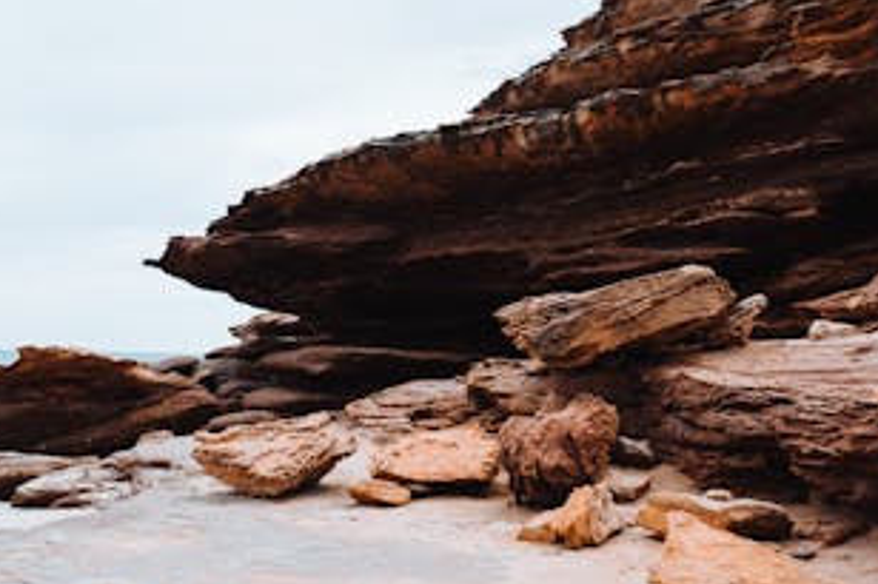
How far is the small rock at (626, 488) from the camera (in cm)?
723.2
